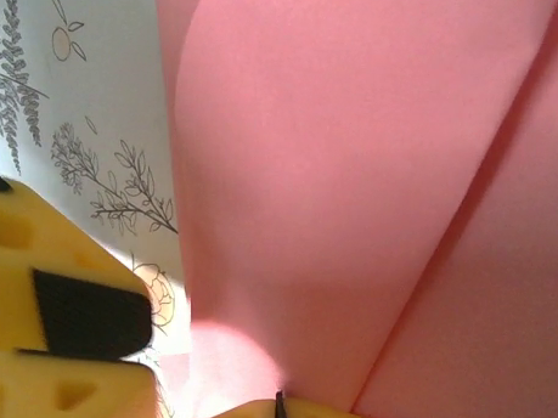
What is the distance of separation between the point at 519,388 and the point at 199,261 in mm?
62

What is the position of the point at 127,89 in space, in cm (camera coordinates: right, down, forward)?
(-3.3, -2.6, 10.4)

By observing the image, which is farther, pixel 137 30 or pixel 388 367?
pixel 137 30

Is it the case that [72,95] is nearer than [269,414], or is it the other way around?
[269,414]

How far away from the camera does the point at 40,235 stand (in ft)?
0.278

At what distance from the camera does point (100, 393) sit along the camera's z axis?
0.065 metres

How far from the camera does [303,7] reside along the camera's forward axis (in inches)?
2.74

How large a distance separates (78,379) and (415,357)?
49 mm

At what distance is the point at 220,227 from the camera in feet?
0.296

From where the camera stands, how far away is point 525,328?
0.195 ft

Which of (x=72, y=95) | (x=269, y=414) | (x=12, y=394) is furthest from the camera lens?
(x=72, y=95)

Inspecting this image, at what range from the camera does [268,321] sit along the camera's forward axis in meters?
0.087

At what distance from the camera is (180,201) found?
10.0 centimetres

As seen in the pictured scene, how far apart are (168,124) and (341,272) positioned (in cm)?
4.8

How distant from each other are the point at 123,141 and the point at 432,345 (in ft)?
0.260

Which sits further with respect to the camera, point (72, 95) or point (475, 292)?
point (72, 95)

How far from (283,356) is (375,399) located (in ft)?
0.061

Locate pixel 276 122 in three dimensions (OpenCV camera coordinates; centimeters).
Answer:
(0.0, -1.4, 7.7)

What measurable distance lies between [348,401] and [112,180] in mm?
75

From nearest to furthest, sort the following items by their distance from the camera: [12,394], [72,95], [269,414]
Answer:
1. [12,394]
2. [269,414]
3. [72,95]

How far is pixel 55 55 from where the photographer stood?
0.397ft

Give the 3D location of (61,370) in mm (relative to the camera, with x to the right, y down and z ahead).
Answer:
(-30, 22, 64)

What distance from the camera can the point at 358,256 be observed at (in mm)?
72
